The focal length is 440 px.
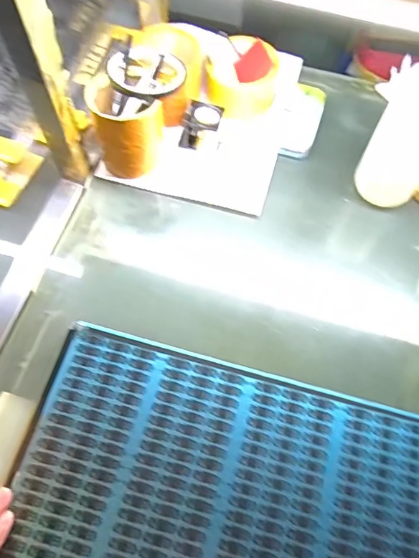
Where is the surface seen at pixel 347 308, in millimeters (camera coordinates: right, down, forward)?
(159, 33, 511)

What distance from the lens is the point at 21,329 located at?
0.481m

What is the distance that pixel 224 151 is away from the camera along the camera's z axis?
1.940ft

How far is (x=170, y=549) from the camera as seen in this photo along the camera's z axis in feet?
1.292

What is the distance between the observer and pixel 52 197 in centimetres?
54.8

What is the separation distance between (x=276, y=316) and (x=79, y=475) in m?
0.258

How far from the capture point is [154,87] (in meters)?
0.492

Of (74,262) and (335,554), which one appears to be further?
(74,262)

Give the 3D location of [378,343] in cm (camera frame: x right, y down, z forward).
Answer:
(18.2, 6.9, 47.8)

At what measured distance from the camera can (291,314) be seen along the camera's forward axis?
49.8 cm

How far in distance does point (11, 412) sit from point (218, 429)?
0.699 feet

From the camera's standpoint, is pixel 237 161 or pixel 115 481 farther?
pixel 237 161

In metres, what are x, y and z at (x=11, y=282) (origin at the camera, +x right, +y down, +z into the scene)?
(-0.222, 0.004, 0.499)

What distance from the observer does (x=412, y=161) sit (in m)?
0.504

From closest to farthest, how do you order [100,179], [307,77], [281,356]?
[281,356] → [100,179] → [307,77]

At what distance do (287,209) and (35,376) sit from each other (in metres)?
0.352

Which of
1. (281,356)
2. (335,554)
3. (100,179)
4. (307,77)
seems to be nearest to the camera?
(335,554)

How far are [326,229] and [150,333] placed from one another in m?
0.253

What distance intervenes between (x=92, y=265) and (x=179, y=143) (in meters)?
0.201

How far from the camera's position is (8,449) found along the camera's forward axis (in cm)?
44.9

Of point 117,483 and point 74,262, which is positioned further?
point 74,262

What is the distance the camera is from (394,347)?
1.561 feet
